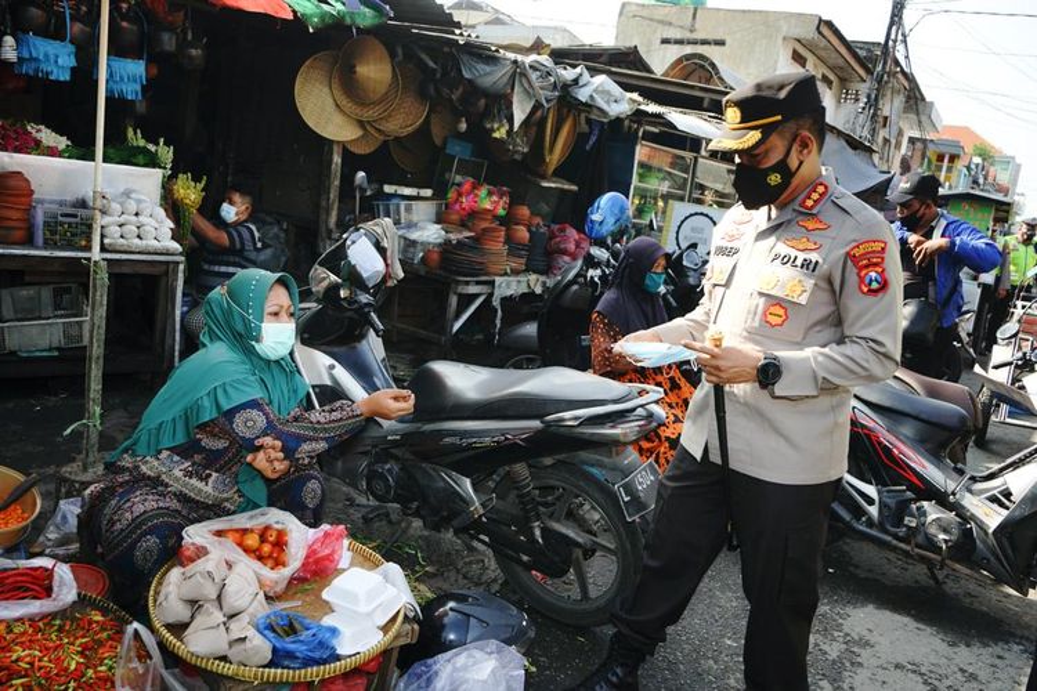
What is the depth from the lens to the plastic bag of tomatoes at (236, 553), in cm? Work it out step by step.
Edges: (184, 529), (286, 587)
Physical size parallel to the image plane ≈ 36.8 cm
Apparent size = sqrt((286 - 184)^2 + (587 - 529)^2) = 117 px
Focal length ≈ 760 px
Depth = focal length * physical size / apparent size = 760 * 36.8 / 117 = 239.0 cm
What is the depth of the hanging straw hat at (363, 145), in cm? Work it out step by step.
Edges: (350, 152), (381, 138)
Physical size parallel to the image plane ≈ 31.2 cm
Apparent size = sqrt((381 - 350)^2 + (152 - 138)^2) = 34 px
Depth = focal length * physical size / apparent size = 760 * 31.2 / 34 = 697.4 cm
